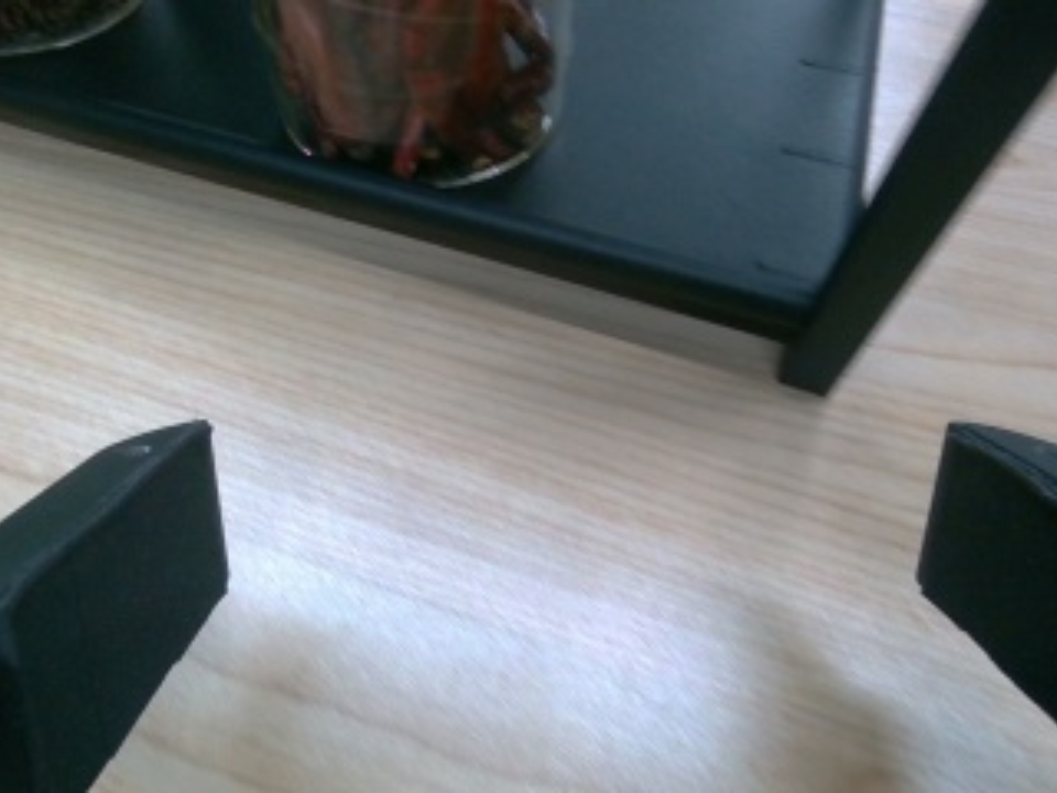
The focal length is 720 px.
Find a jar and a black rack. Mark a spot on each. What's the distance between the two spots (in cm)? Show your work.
Jar: at (417, 84), depth: about 13.7 cm
Black rack: at (685, 206), depth: about 14.8 cm
Offset in the image plane: about 5.8 cm
Depth offset = 14.8 - 13.7 = 1.1 cm
Straight-line distance = sqrt(offset in the image plane^2 + depth offset^2) = sqrt(5.8^2 + 1.1^2) = 5.9 cm
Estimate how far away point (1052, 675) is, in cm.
7.5
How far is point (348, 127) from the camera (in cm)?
14.5
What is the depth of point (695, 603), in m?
0.113
